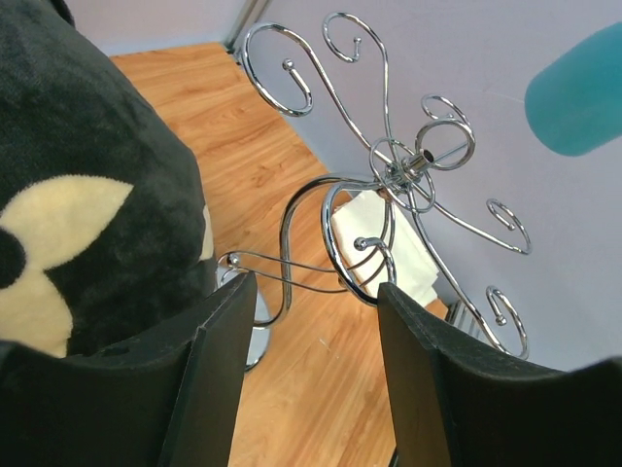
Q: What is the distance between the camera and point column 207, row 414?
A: 87mm
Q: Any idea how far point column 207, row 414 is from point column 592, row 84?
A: 341mm
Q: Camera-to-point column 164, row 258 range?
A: 289mm
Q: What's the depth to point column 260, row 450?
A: 426mm
